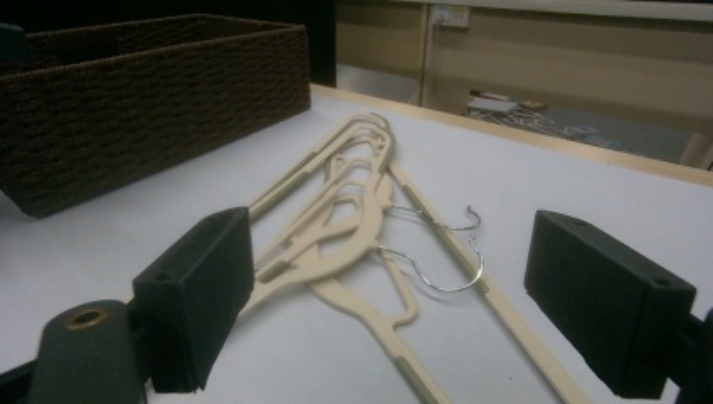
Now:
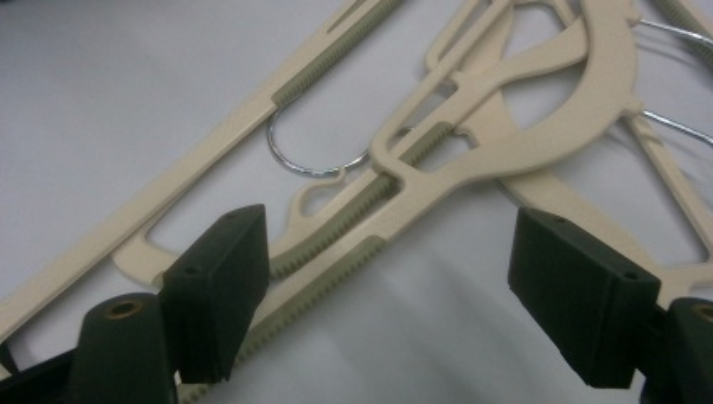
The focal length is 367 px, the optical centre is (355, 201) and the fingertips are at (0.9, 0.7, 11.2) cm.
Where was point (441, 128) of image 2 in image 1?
[280, 263]
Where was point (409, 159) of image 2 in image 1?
[259, 279]
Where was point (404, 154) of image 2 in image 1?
[257, 276]
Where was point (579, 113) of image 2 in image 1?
[350, 250]
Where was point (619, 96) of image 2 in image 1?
[367, 241]
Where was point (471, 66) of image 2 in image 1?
[305, 233]
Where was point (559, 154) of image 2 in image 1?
[335, 267]
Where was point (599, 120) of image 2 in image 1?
[356, 251]
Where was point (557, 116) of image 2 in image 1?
[338, 252]
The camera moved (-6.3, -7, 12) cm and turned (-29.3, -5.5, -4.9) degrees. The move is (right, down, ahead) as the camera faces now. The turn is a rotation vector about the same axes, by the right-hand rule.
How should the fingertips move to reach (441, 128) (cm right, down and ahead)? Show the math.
Match in image 1: (280, 263)
Lens distortion: small
With the camera's turn undone = (280, 263) rotated by (29.3, 5.5, 4.9) degrees = (317, 65)
Shift in x = 317 - 441 = -124 px
Pixels from centre = 317 - 355 = -38 px
Depth = (focal length * move right - pixels from centre * move ahead) / shift = (367 * (-6.3) - (-38) * 12) / (-124) = (-2312.1 - (-456)) / (-124) = -1856.1 / (-124) = 15.0 cm
Right of the camera = (x - centre x) * depth / focal length = (441 - 355) * 15.0 / 367 = 3.5 cm
Down from the camera = (y - centre y) * depth / focal length = (128 - 201) * 15.0 / 367 = -3.0 cm
From the fingertips = (right, down, depth) - fingertips = (3.5, -3.0, 15.0) - (0.9, 0.7, 11.2) = (2.6, -3.7, 3.8) cm
Is that point where the fingertips would close? no
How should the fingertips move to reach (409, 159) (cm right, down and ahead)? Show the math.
Match in image 1: (259, 279)
Lens distortion: small
With the camera's turn undone = (259, 279) rotated by (29.3, 5.5, 4.9) degrees = (296, 80)
Shift in x = 296 - 409 = -113 px
Pixels from centre = 296 - 355 = -59 px
Depth = (focal length * move right - pixels from centre * move ahead) / shift = (367 * (-6.3) - (-59) * 12) / (-113) = (-2312.1 - (-708)) / (-113) = -1604.1 / (-113) = 14.2 cm
Right of the camera = (x - centre x) * depth / focal length = (409 - 355) * 14.2 / 367 = 2.1 cm
Down from the camera = (y - centre y) * depth / focal length = (159 - 201) * 14.2 / 367 = -1.6 cm
From the fingertips = (right, down, depth) - fingertips = (2.1, -1.6, 14.2) - (0.9, 0.7, 11.2) = (1.2, -2.3, 3.0) cm
Is that point where the fingertips would close? no
